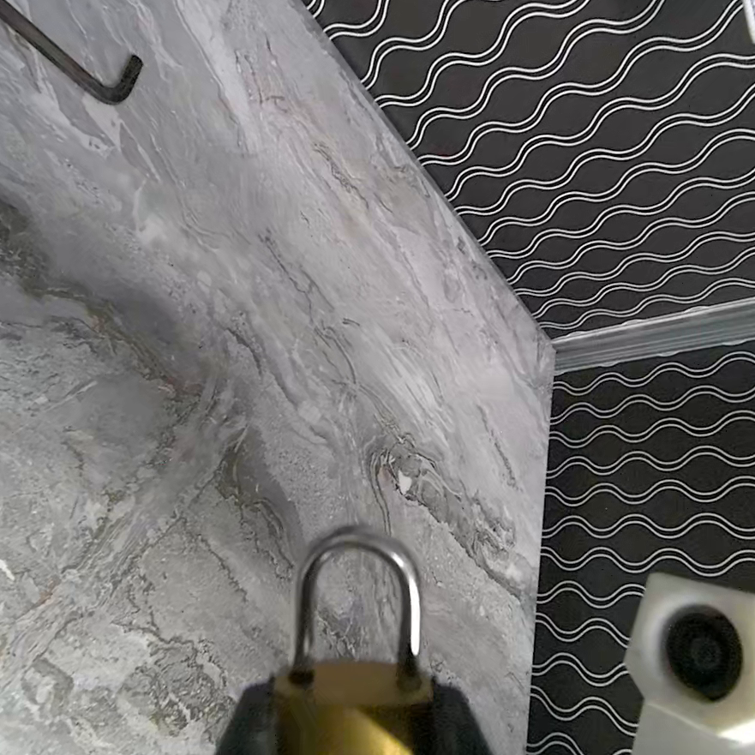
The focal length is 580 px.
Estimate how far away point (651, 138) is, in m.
0.586
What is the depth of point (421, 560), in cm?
53.3
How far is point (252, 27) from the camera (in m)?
0.454
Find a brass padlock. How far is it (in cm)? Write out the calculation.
Location: (351, 710)
Endpoints: (274, 692), (432, 692)
Span in the image = 432 − 274 = 158 px
Real span ≈ 2.4 cm
Depth = focal length × real span / span in the image = 580 × 2.4 / 158 = 8.8 cm
